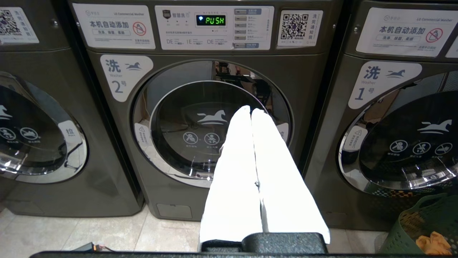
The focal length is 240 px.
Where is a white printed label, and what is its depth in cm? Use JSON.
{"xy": [115, 23], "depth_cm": 57.7}
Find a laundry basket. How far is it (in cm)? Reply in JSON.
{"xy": [430, 217], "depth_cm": 101.6}
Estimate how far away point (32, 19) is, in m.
0.589
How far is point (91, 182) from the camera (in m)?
1.012
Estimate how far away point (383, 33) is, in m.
0.567
